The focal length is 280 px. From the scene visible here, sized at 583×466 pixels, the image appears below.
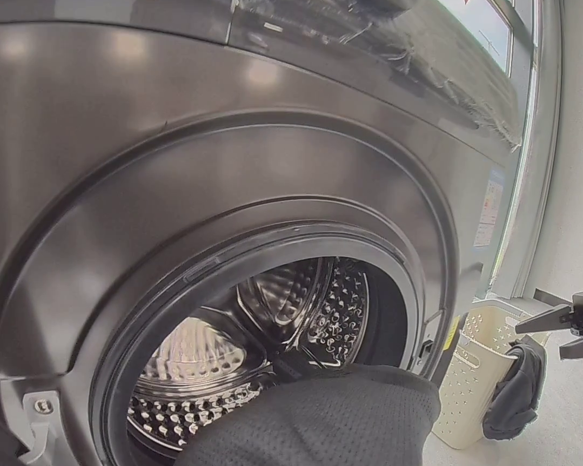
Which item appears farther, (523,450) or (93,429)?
(523,450)

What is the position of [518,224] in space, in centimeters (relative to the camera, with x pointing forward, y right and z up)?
(159.6, 157.9, 8.6)

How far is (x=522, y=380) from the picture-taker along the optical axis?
0.441 metres

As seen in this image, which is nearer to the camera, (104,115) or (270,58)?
(104,115)

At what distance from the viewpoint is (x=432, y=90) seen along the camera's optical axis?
7.51 inches

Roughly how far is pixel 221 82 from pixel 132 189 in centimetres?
6.6

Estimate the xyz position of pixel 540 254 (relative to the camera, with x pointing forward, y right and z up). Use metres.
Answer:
(1.678, 1.920, -0.135)

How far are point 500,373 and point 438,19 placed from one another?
2.266 feet

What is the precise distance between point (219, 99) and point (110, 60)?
5.3cm

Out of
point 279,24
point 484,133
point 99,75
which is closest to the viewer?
point 99,75

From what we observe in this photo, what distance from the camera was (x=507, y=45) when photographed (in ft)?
4.610

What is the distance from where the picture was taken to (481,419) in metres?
0.521

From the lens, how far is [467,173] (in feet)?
0.838

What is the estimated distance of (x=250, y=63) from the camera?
0.429ft

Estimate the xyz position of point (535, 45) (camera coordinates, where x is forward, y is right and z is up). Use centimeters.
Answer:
(139.9, 174.5, 146.7)

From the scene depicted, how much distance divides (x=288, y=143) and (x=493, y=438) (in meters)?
0.830

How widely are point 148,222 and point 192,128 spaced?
0.050 metres

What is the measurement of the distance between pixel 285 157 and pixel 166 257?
0.085 metres

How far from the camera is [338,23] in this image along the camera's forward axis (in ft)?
0.458

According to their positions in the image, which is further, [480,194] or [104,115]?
[480,194]

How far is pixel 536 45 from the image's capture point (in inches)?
54.68

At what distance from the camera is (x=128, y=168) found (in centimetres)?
12.1

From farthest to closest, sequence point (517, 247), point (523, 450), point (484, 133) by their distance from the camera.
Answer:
point (517, 247) → point (523, 450) → point (484, 133)
